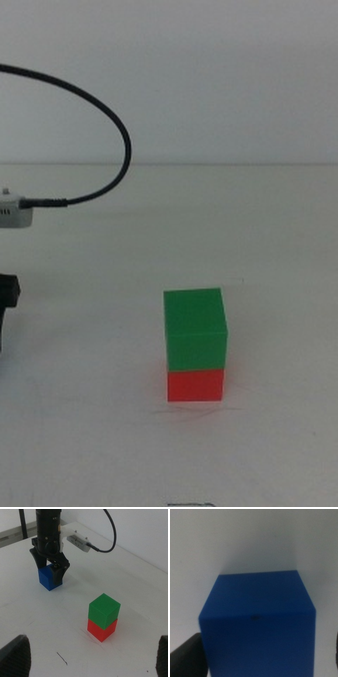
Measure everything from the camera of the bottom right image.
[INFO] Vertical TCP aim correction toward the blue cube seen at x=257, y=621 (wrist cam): Up.
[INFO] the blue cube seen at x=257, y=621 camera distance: 9.4 cm.
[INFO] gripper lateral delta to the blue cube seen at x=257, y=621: Left by 0.8 cm.
